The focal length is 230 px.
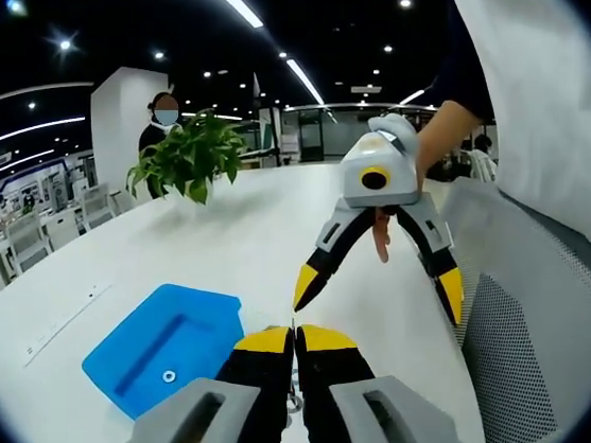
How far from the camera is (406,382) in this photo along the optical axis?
14.9 cm

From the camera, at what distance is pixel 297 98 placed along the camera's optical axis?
201.65 inches

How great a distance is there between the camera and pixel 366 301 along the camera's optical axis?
0.273 m

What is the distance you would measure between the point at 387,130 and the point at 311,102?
235.11 inches

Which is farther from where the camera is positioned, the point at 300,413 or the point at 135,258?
the point at 135,258

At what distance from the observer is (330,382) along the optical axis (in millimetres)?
57

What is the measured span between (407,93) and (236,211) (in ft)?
20.010

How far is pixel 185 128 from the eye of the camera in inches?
24.08

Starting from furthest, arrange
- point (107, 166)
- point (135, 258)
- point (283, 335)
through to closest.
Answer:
point (107, 166)
point (135, 258)
point (283, 335)

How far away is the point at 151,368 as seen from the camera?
0.170 m

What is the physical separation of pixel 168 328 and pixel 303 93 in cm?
585.4

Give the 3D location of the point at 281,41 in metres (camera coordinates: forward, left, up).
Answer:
(2.818, 0.219, 2.974)

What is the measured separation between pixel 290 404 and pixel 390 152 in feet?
0.775

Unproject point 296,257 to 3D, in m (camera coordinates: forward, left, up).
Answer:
(0.405, -0.002, -0.065)

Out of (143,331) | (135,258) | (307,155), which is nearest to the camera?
(143,331)

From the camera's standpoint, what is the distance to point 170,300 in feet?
0.802

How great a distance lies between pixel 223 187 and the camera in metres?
1.168

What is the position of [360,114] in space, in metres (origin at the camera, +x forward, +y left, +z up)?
(5.184, -1.679, 2.770)

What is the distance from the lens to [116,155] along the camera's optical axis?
2228 mm

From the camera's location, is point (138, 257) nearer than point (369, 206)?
No

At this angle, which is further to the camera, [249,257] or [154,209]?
[154,209]

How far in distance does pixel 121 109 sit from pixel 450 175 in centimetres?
644.7

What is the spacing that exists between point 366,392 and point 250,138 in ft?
19.549
